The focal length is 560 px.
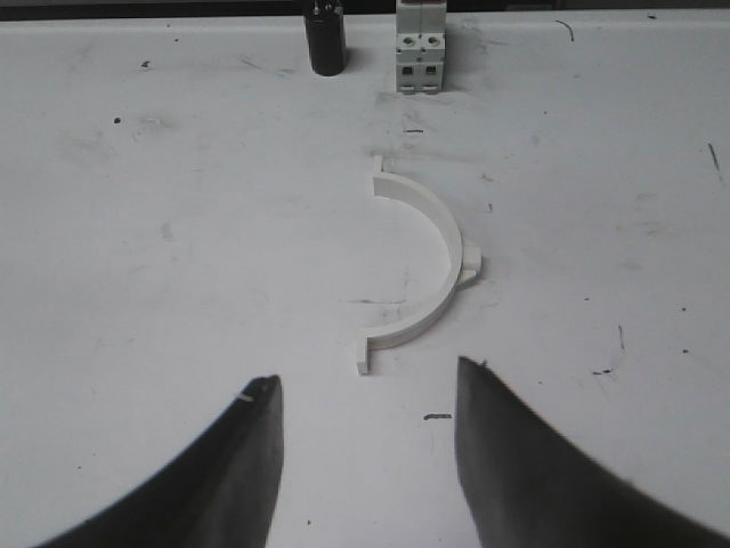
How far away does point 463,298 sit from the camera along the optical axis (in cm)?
35.4

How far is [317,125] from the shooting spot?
0.435 meters

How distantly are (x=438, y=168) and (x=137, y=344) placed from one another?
9.25 inches

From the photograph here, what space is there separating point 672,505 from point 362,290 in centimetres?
20.3

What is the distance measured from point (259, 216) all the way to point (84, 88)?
208 mm

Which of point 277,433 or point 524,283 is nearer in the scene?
point 277,433

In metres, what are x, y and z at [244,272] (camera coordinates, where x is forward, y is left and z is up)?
(0.372, 0.077, -0.008)

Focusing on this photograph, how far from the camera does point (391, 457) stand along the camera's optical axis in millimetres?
307

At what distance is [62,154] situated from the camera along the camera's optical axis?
435 mm

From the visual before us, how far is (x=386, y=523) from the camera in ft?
0.953

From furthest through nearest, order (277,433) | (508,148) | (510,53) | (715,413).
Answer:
(510,53) > (508,148) > (715,413) > (277,433)

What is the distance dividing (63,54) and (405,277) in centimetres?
37.0

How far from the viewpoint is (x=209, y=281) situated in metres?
0.370

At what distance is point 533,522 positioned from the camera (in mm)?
72

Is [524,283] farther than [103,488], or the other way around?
[524,283]

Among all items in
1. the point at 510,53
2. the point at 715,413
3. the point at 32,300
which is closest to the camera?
the point at 715,413

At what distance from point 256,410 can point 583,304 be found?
0.293 meters

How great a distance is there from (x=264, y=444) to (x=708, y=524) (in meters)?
0.283

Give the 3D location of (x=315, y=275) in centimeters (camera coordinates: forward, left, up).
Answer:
(36.8, 3.0, -1.0)

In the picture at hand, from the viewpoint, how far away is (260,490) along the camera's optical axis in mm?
94

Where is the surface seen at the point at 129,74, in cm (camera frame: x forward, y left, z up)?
(47.7, 19.5, 15.6)

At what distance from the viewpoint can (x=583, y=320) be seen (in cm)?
34.0

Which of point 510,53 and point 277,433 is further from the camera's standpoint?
point 510,53
